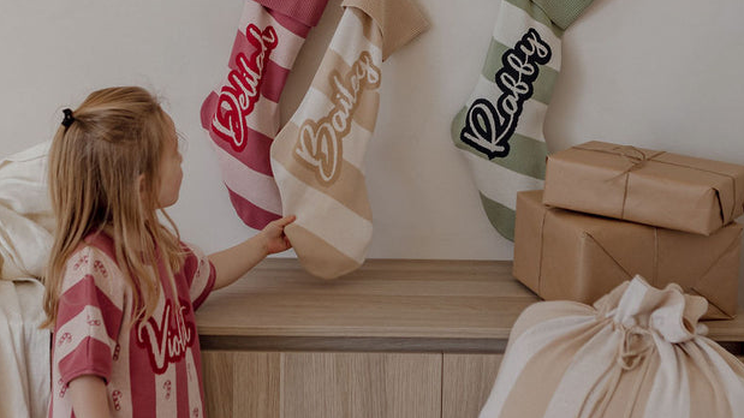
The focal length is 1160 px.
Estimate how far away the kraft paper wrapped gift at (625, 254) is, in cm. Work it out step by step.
Edges: (514, 242), (739, 265)
Physical span ≈ 35.0 cm
Span in pixels = √((739 - 514)² + (265 - 242)²) = 226 px
Distance from the camera = focal length × physical span / span in pixels = 1160 × 35.0 / 226 = 179.6 cm
